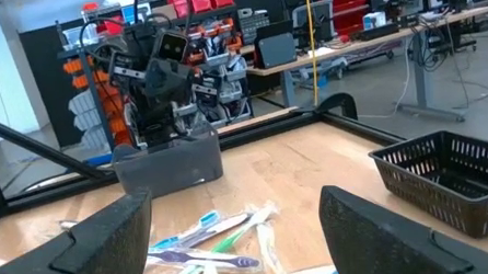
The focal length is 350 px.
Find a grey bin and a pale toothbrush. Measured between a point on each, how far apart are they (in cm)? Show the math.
Grey bin: pixel (163, 170), depth ≈ 60.4 cm
Pale toothbrush: pixel (210, 219), depth ≈ 48.6 cm
Offset in the image plane ≈ 9.6 cm
Depth offset = 60.4 - 48.6 = 11.8 cm
Total distance = √(offset in the image plane² + depth offset²) = √(9.6² + 11.8²) = 15.2 cm
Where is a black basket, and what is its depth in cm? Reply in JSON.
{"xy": [475, 181], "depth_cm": 41.1}
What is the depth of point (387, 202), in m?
0.429
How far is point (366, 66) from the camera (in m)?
5.170
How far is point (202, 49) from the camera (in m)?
2.339
